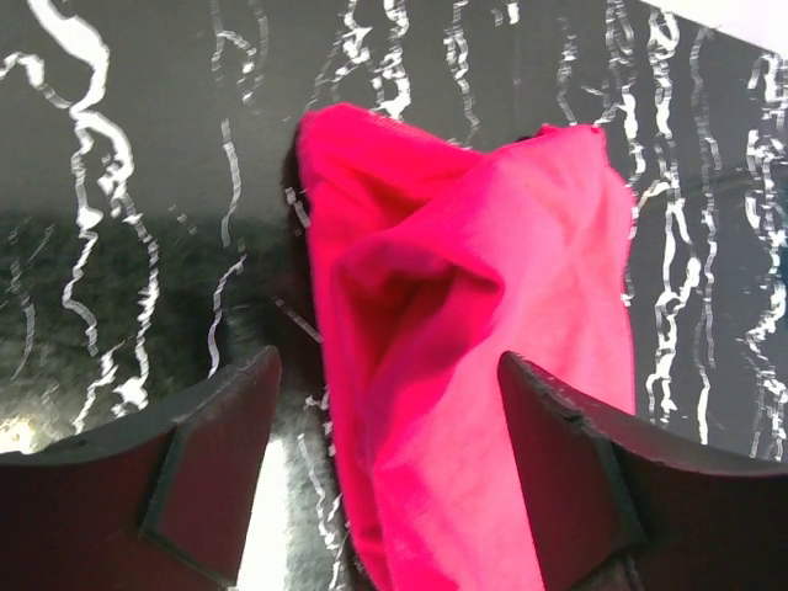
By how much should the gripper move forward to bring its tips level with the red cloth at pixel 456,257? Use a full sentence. Moving straight along its axis, the tool tip reaches the level of the red cloth at pixel 456,257 after 4.0 cm.
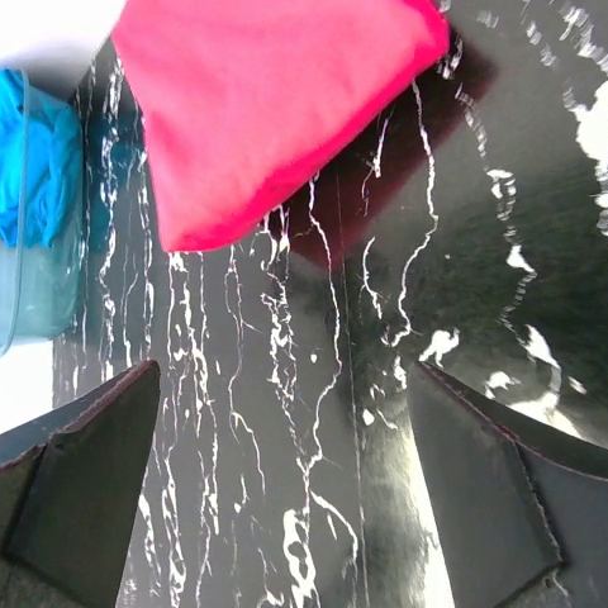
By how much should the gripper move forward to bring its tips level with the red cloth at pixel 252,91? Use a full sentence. Moving straight along its axis, the tool tip reaches the level of the red cloth at pixel 252,91 after 16.7 cm.
